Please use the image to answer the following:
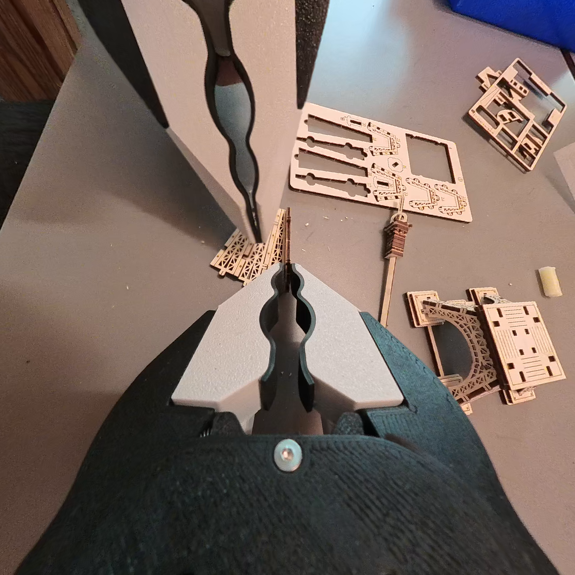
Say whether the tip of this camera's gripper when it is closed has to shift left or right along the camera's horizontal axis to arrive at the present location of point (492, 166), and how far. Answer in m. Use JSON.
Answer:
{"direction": "right", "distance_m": 0.208}

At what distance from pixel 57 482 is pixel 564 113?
59.6cm

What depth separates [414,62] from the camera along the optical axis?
26.6 cm

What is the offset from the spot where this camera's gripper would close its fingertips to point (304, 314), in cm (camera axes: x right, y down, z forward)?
(0.7, 2.6, -4.9)

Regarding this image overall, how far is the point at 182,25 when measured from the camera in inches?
3.49

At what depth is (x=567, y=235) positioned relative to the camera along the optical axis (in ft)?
0.793

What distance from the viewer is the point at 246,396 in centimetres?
6.8

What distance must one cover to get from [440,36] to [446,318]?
1.201ft

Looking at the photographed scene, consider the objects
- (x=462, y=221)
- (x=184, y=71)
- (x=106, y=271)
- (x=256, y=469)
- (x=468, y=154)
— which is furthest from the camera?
(x=468, y=154)

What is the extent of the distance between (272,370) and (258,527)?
1.42 inches

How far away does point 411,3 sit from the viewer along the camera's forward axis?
302mm

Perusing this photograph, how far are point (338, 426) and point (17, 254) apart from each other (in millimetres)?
175

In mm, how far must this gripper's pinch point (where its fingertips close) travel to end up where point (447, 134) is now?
231

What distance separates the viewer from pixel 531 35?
13.85 inches

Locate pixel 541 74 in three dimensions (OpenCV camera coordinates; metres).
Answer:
(0.349, -0.292, 0.331)

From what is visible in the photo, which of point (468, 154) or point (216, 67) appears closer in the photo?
point (216, 67)

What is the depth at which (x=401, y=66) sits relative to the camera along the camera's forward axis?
25.9cm

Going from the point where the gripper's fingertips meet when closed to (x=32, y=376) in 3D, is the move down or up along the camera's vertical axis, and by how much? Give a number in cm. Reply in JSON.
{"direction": "down", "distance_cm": 5.6}

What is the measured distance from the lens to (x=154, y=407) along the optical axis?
0.203 ft

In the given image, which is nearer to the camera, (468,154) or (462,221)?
(462,221)

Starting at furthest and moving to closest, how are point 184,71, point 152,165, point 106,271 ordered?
1. point 152,165
2. point 106,271
3. point 184,71

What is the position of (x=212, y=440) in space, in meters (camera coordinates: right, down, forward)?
(-0.016, 0.033, 0.052)

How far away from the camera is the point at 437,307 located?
161 mm

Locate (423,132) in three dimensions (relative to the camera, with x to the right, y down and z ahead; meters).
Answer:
(0.132, -0.151, 0.235)

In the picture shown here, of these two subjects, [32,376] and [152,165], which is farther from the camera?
[152,165]

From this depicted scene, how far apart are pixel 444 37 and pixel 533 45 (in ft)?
0.590

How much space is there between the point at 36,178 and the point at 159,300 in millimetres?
101
